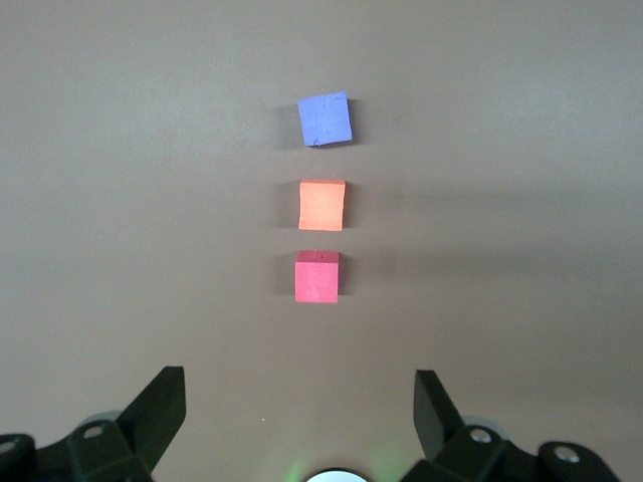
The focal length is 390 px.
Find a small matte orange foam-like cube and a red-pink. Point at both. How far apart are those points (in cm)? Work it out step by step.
Small matte orange foam-like cube: at (322, 205), depth ≈ 52.0 cm
Red-pink: at (316, 277), depth ≈ 54.5 cm
Gap in the image plane ≈ 9.9 cm
Depth gap = 54.5 - 52.0 = 2.5 cm
Straight-line distance = √(gap in the image plane² + depth gap²) = √(9.9² + 2.5²) = 10.2 cm
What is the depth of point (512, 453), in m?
0.10
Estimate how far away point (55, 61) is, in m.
0.54
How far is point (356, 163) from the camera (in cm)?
56.2
